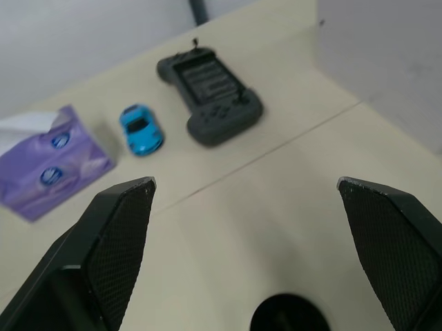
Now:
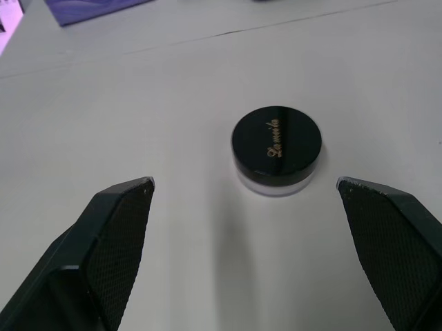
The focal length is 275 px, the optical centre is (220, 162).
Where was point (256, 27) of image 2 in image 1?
[218, 180]
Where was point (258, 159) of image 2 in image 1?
out of view
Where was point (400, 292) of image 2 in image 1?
on the gripper
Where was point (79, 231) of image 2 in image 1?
on the gripper
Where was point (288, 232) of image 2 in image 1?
out of view
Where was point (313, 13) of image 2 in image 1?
[263, 152]
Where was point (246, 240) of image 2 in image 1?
out of view
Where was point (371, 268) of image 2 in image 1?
on the gripper
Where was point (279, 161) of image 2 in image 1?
out of view
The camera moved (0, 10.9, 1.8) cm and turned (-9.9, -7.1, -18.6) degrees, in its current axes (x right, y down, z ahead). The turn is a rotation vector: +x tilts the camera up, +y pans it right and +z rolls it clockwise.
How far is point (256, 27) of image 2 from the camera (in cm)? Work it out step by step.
In image 1: (218, 180)
Lens distortion: small
With the camera's turn undone = (218, 180) rotated by (9.9, 7.1, 18.6) degrees = (254, 137)
Shift in y = 137 - 27 = 110 px
Pixels from centre = 137 - 162 = -25 px
Depth = (focal length * move down - pixels from centre * move ahead) / shift = (275 * 10.9 - (-25) * 1.8) / 110 = (2997.5 - (-45)) / 110 = 3042.5 / 110 = 27.7 cm
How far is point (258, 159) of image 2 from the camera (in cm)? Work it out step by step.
In image 1: out of view, so can't triangulate
Depth: about 15.7 cm
